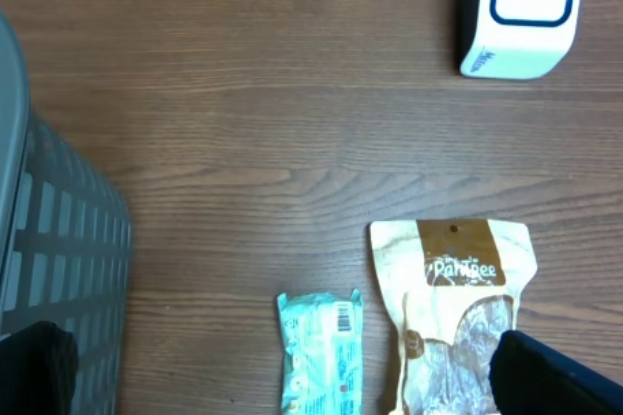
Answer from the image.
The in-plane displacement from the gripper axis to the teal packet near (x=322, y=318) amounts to 38 millimetres to the right and 201 millimetres down.
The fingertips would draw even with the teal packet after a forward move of 233 millimetres.
